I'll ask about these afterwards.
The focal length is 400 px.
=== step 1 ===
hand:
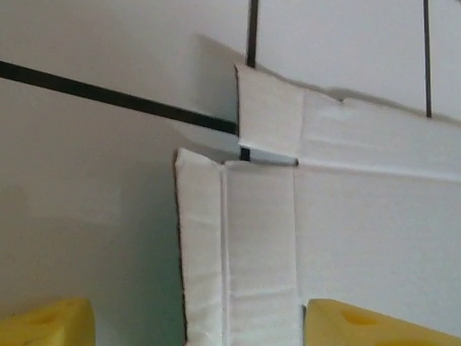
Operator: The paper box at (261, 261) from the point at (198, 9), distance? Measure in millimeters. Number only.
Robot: 81
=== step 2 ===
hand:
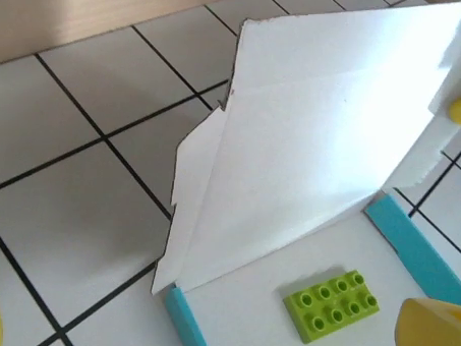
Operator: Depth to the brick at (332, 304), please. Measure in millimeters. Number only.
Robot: 283
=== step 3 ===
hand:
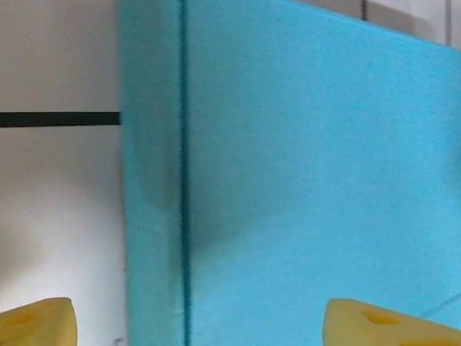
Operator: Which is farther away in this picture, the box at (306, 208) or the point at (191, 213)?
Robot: box at (306, 208)
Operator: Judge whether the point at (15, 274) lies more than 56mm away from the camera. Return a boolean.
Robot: True
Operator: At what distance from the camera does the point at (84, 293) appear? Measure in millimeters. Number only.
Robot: 114
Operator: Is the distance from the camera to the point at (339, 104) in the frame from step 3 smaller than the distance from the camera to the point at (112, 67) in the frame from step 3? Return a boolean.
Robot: False
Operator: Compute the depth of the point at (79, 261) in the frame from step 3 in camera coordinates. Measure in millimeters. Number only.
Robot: 113
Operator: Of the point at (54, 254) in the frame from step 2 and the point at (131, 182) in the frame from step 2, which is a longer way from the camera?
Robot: point at (131, 182) in the frame from step 2
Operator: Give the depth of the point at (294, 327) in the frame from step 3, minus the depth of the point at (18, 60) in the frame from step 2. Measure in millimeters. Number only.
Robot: -171
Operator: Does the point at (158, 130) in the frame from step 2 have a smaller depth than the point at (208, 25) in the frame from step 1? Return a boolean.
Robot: False
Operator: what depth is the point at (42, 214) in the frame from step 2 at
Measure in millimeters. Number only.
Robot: 248
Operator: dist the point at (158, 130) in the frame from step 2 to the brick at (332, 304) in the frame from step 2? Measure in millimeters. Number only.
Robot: 183
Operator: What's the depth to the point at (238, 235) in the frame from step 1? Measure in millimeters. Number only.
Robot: 124
